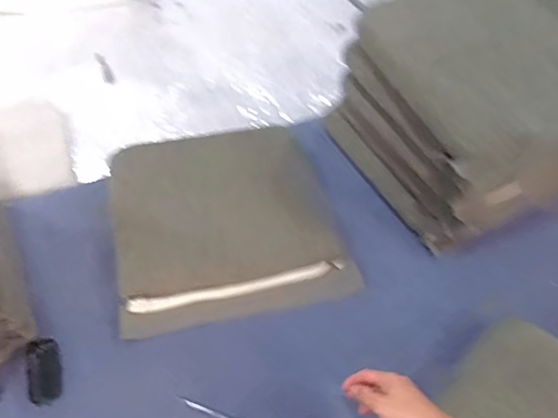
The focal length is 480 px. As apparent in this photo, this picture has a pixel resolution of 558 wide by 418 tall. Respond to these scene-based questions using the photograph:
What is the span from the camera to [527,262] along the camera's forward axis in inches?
46.38

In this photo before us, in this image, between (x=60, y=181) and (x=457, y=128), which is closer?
(x=457, y=128)

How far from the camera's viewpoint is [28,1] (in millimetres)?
1722

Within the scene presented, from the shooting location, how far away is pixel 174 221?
872 mm

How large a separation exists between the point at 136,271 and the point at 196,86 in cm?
79.2

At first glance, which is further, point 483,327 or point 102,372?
point 483,327

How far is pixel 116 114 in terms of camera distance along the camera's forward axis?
138.7 cm

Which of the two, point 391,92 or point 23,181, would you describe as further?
point 23,181

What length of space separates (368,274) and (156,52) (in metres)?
1.10

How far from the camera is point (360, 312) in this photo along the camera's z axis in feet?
3.07

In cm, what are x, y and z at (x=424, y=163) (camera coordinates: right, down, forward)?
(26.8, -8.3, 94.0)

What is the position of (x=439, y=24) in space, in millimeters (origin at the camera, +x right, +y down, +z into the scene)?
(280, -327, 911)

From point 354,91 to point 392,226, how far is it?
0.969ft

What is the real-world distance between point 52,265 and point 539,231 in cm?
105.8

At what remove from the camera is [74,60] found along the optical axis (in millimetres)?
1521

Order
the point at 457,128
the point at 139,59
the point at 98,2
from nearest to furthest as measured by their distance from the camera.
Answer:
the point at 457,128, the point at 139,59, the point at 98,2

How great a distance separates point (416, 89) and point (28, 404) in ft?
2.80

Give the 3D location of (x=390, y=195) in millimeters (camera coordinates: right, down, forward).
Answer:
(236, -28, 1076)

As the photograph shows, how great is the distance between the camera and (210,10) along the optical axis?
185.9cm

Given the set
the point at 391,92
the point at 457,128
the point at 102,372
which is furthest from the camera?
the point at 391,92

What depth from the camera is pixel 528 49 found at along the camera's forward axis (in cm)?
90.4

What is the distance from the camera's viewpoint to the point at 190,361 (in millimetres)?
799

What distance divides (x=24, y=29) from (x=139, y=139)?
0.77 metres
